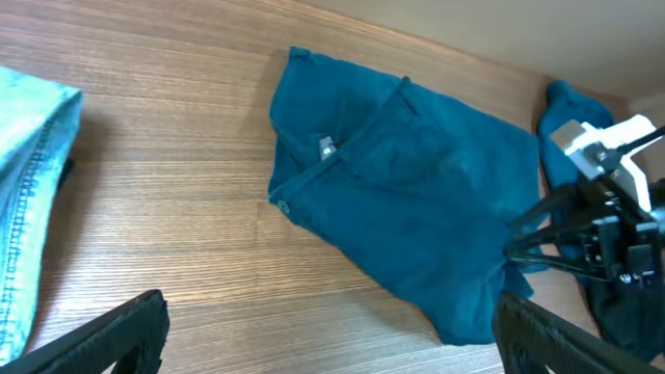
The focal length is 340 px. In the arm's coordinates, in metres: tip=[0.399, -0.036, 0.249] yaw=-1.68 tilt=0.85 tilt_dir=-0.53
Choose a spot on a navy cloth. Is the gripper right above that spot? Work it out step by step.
Navy cloth: at (411, 197)
Where the gripper would land: (216, 294)
Error right in the picture ≈ 0.221 m
Error up in the picture ≈ 0.119 m
Picture right, in the arm's axes = (cos(yaw), sin(yaw)) = (cos(-1.68), sin(-1.68)) = (-0.109, -0.994)
Picture up, in the arm's axes = (-sin(yaw), cos(yaw)) = (0.994, -0.109)
Move = error right · picture right + error up · picture up = 0.221 · (-0.109, -0.994) + 0.119 · (0.994, -0.109) = (0.094, -0.233) m
Goal = tip + move = (0.399, -0.036) + (0.094, -0.233) = (0.493, -0.269) m
Distance to move = √(0.094² + (-0.233)²) = 0.251 m
Lined up (within 0.02 m)? 0.251 ≥ 0.02, so no
